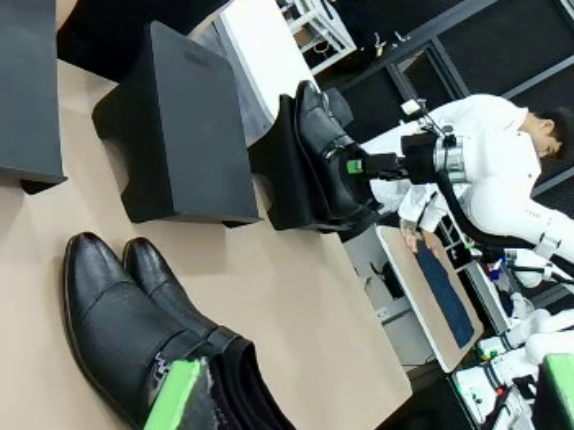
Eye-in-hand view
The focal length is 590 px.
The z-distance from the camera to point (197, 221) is 80.7 cm.
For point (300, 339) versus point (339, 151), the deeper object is point (339, 151).
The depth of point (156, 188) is 67.1 cm.
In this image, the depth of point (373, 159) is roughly 104.5 cm.
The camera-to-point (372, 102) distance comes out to 526.7 cm.
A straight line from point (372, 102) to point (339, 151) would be 436.2 cm long.
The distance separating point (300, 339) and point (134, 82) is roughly 45.8 cm.
